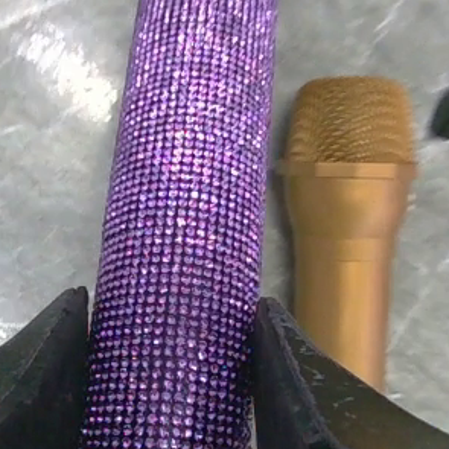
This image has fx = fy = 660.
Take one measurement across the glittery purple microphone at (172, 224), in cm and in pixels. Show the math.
Physical span ≈ 3.6 cm
Opposite edges: (105, 219), (262, 232)
Apparent span = √((262 − 105)² + (232 − 219)²) = 158 px
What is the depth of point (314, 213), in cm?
22.7
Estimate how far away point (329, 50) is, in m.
0.261
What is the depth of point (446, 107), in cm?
26.2
